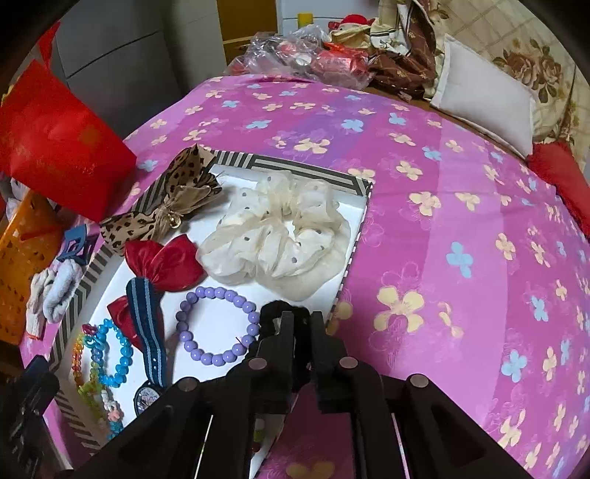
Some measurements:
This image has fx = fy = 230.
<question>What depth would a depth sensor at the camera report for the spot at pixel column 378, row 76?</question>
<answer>approximately 502 millimetres</answer>
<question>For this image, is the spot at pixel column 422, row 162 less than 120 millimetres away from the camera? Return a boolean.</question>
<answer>false</answer>
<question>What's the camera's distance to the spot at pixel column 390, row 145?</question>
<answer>approximately 288 millimetres</answer>
